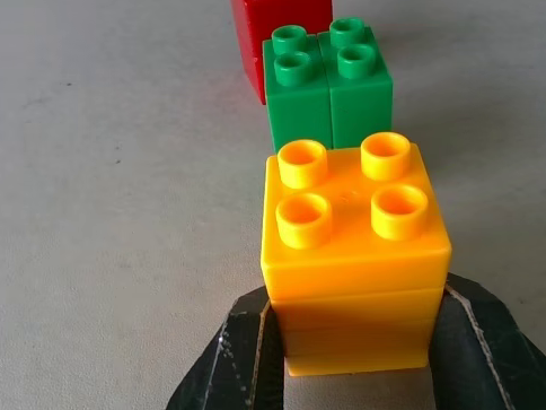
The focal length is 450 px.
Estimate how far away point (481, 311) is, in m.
0.077
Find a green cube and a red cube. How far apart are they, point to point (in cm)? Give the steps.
Green cube: at (355, 70), depth ≈ 10.4 cm
Red cube: at (258, 16), depth ≈ 14.4 cm
Gap in the image plane ≈ 4.5 cm
Depth gap = 14.4 - 10.4 = 4.0 cm
Distance = √(gap in the image plane² + depth gap²) = √(4.5² + 4.0²) = 6.0 cm
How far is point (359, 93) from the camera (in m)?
0.100
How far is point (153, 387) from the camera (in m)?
0.096
